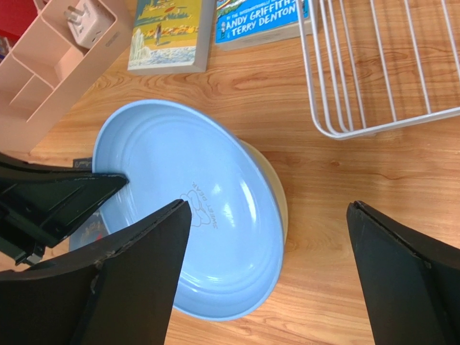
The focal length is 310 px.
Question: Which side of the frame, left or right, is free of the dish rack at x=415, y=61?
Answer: left

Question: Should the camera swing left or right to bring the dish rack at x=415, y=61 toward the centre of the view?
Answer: right

